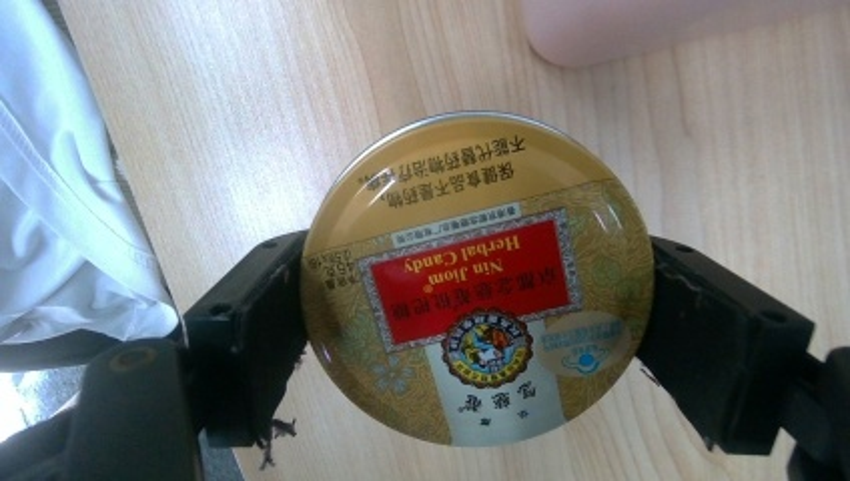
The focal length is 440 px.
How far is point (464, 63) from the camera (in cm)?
19.4
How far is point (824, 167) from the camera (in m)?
0.213
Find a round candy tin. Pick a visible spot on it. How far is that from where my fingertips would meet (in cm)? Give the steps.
Where the fingertips would meet: at (458, 265), depth ≈ 11.2 cm
Round candy tin: at (476, 269), depth ≈ 8.1 cm
Forward = object depth - fingertip depth = 8.1 - 11.2 = -3.1 cm
Right of the fingertips ≈ 0.1 cm
Down from the fingertips ≈ -0.1 cm
Straight-line distance = √(forward² + right² + down²) = √((-3.1)² + 0.1² + (-0.1)²) = 3.1 cm
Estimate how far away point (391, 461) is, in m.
0.233
